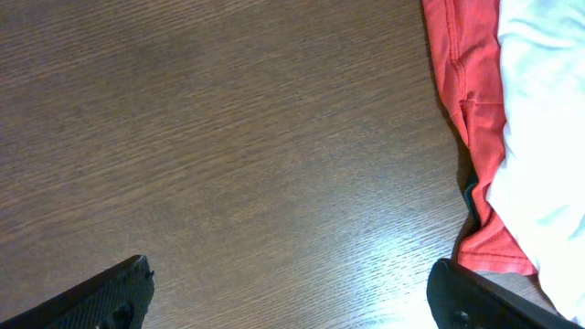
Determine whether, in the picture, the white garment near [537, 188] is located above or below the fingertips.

In the picture, the white garment near [537, 188] is above the fingertips.

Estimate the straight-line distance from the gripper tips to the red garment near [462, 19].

The gap is 23.4 centimetres.

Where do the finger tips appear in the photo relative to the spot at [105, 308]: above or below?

The finger tips appear above the spot at [105, 308] in the photo.

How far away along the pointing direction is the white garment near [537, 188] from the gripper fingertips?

Estimated 13.2 centimetres.

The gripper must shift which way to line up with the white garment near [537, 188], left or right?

Going by the photo, right.

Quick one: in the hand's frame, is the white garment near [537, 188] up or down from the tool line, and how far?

Shift 4.3 centimetres down.

